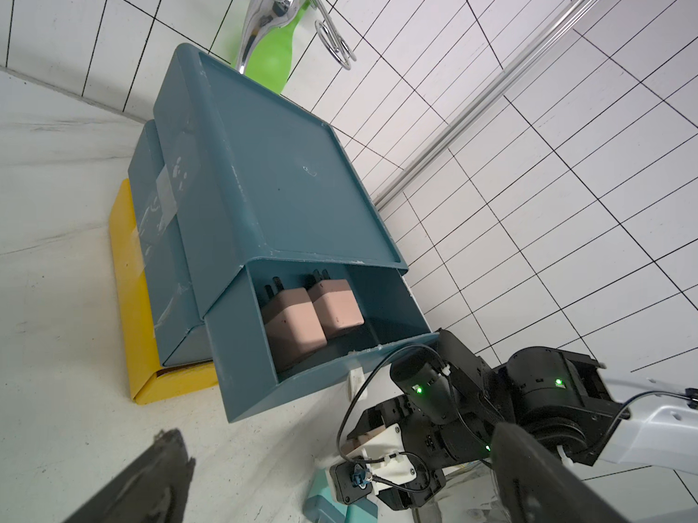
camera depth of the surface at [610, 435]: 241 mm
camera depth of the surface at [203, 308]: 205 mm
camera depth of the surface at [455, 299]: 826 mm
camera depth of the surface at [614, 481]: 627 mm
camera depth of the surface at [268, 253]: 182 mm
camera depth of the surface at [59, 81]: 418 mm
